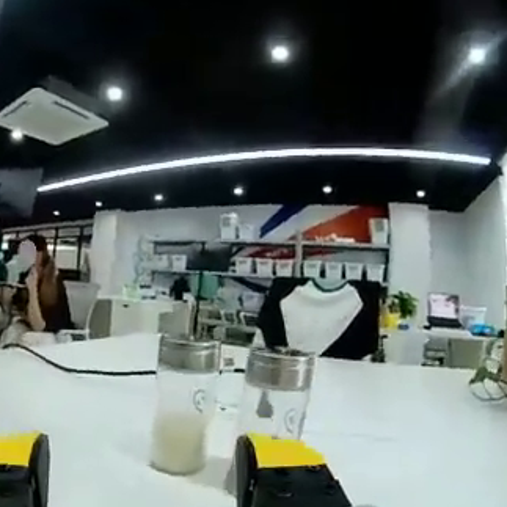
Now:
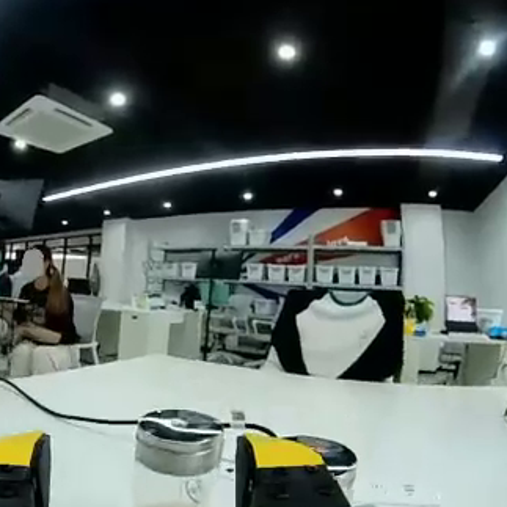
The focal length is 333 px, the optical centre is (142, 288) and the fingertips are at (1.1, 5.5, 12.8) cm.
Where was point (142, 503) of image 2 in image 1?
[158, 411]
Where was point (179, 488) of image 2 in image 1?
[189, 401]
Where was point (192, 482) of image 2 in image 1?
[198, 396]
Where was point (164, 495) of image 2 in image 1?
[176, 406]
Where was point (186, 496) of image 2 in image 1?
[194, 407]
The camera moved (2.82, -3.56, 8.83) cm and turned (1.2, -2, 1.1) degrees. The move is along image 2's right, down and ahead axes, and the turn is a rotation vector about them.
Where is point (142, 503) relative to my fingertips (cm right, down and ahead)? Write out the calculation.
Same point in image 1: (158, 411)
Lens distortion: too large to triangulate
Estimated depth ~ 17.5 cm
Right of the camera ~ 0.0 cm
Down from the camera ~ 13.3 cm
From the fingertips = (right, down, depth) - fingertips = (0.0, 13.3, 17.5) - (1.1, 5.5, 12.8) = (-1.1, 7.8, 4.7) cm
Between the fingers? no
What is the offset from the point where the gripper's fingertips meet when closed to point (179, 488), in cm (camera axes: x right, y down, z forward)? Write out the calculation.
Same point in image 1: (189, 401)
Lens distortion: too large to triangulate
Estimated depth ~ 16.5 cm
Right of the camera ~ 2.1 cm
Down from the camera ~ 11.5 cm
From the fingertips = (right, down, depth) - fingertips = (2.1, 11.5, 16.5) - (1.1, 5.5, 12.8) = (1.0, 6.0, 3.7) cm
Between the fingers? no
